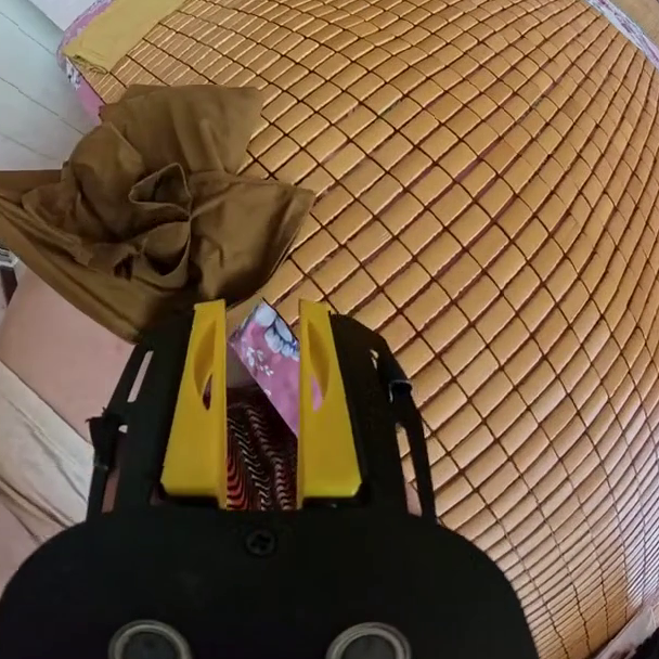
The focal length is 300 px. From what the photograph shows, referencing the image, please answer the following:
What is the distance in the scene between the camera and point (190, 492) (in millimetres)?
56

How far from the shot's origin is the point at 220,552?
4.3 cm

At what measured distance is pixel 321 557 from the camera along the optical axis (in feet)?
0.150

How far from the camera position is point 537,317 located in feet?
0.846

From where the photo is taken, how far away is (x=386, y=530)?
0.167ft

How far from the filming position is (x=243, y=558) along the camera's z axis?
0.043 m

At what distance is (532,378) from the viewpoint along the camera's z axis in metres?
0.258

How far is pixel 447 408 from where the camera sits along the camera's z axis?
264 millimetres
